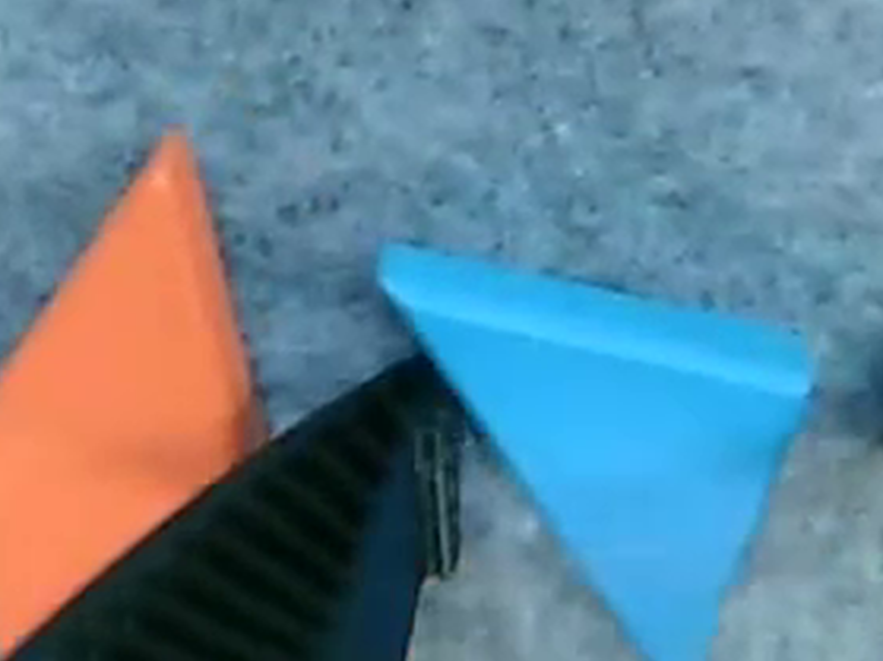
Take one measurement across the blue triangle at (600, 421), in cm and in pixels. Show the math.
Physical span ≈ 2.2 cm
Opposite edges: (519, 481), (742, 320)
Span in the image = √((742 − 519)² + (481 − 320)²) = 275 px
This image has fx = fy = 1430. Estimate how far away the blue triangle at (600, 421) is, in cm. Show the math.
Depth = focal length × physical span ÷ span in the image = 1430 × 2.2 ÷ 275 = 11.4 cm
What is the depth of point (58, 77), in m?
0.107
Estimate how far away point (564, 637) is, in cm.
12.8
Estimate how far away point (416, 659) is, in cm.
13.0
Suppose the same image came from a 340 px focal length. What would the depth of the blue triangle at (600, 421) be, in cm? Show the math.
Depth = focal length × physical span ÷ span in the image = 340 × 2.2 ÷ 275 = 2.7 cm
